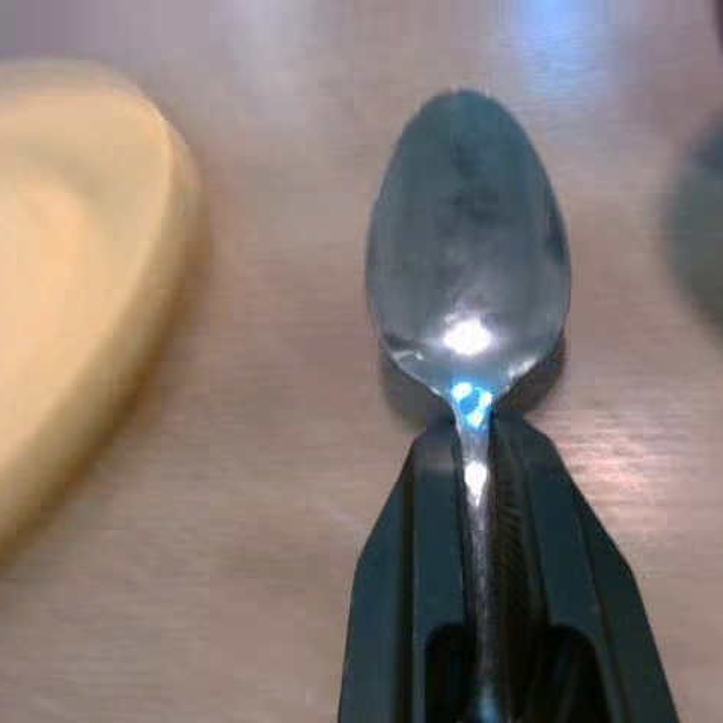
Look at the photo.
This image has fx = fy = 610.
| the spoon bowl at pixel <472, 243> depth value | 5 inches |
